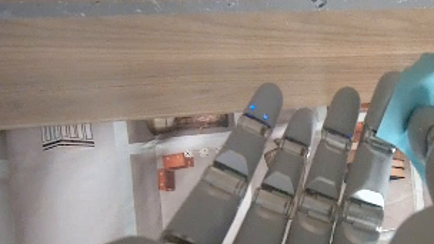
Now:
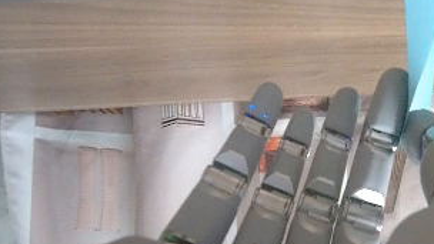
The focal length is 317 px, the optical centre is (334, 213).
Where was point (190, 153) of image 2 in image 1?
[80, 177]
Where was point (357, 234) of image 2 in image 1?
moved
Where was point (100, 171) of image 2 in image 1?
out of view
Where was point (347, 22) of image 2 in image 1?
[221, 46]
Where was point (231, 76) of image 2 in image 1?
[119, 95]
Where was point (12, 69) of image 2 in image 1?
out of view
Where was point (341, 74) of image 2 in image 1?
[232, 93]
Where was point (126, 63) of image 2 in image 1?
out of view
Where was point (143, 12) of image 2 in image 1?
out of view
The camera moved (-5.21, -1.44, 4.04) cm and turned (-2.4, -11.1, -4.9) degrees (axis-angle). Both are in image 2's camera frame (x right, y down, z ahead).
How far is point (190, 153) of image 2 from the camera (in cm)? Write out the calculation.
Match in image 1: (80, 177)
Lens distortion: small
Without the rotation = (80, 177) rotated by (2.4, 11.1, 4.9) degrees = (171, 152)
Parallax in x = 171 − 190 = -19 px
Pixels from centre = 171 − 334 = -163 px
Depth = (focal length × move right − pixels from centre × move ahead) ÷ parallax = (317 × (-5.21) − (-163) × 4.04) ÷ (-19) = (-1651.57 − (-658.52)) ÷ (-19) = -993.05 ÷ (-19) = 52.3 cm
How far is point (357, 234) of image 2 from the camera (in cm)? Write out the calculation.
Match in image 1: it moved, so can't triangulate
Depth ≈ 12.3 cm
